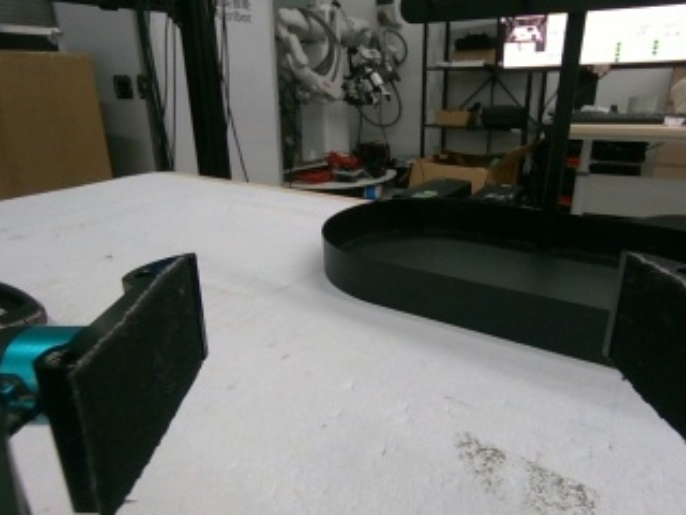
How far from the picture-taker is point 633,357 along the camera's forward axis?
0.082 m

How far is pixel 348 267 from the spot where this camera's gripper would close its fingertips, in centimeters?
18.6

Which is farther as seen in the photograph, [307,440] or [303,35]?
[303,35]

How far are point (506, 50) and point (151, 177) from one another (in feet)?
4.539

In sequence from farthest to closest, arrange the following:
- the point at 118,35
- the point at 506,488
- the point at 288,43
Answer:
the point at 288,43
the point at 118,35
the point at 506,488

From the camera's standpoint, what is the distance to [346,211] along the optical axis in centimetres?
37.9

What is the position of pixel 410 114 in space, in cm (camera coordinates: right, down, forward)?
(49.9, -105.1, 342.0)

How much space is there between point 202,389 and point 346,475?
8.5 centimetres

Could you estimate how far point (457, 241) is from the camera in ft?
1.289

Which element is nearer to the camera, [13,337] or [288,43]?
[13,337]

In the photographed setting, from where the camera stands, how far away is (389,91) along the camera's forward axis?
3370 mm

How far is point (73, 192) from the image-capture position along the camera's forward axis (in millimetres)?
616

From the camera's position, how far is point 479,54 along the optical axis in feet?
9.850

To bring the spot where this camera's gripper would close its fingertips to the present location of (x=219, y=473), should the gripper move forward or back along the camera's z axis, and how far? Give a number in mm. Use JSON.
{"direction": "forward", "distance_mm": 59}

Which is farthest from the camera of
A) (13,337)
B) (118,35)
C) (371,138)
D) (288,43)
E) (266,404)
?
(371,138)

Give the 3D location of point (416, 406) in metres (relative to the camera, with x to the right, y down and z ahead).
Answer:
(0.032, 0.065, 0.202)

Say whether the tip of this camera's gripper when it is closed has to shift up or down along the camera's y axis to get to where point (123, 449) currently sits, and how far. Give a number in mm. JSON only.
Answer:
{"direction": "down", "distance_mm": 21}

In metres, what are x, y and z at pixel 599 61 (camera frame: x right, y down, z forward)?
(0.838, -0.642, 1.490)

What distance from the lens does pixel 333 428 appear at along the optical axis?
191mm

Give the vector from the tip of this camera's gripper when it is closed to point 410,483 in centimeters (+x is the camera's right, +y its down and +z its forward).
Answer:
(1.2, 7.4, 5.2)

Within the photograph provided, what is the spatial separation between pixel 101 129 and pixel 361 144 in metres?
1.863

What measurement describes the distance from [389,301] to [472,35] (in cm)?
319.4

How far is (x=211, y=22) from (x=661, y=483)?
4.973 feet

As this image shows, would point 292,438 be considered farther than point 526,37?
No

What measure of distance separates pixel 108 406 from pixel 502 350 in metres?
0.211

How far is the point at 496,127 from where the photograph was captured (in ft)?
9.784

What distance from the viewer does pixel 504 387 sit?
21.1cm
